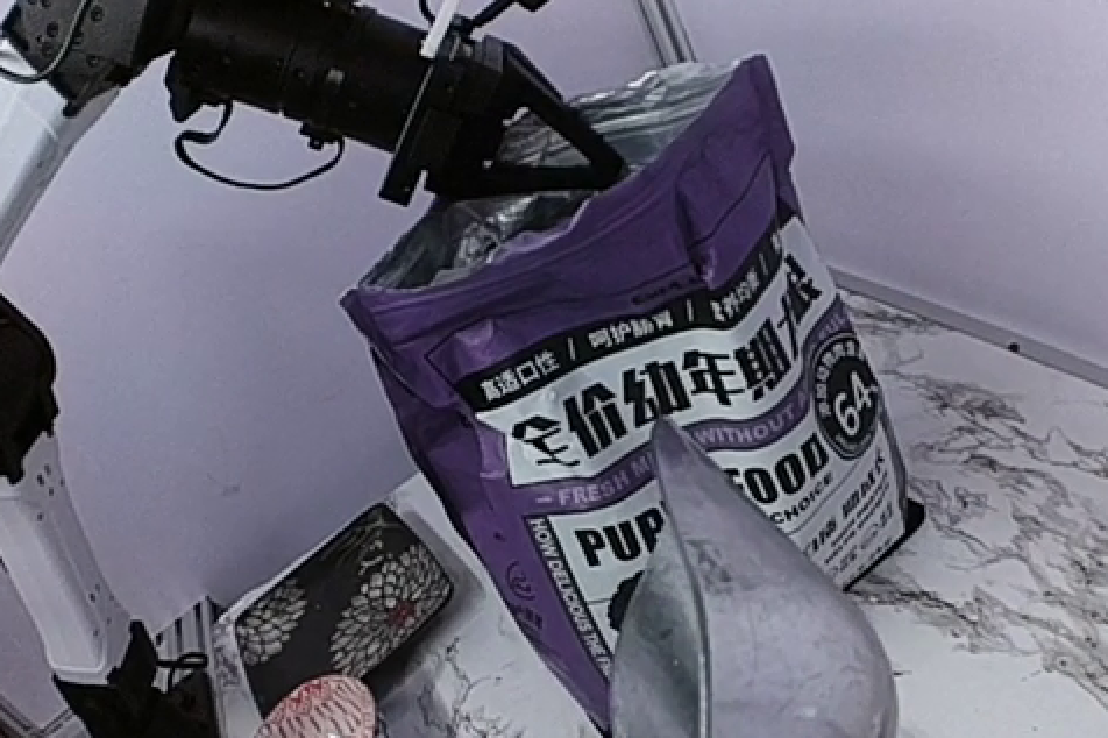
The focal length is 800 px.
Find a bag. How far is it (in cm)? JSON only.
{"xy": [548, 322], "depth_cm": 30.3}
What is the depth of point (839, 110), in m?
0.672
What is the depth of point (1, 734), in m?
0.626
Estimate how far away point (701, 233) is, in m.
0.304
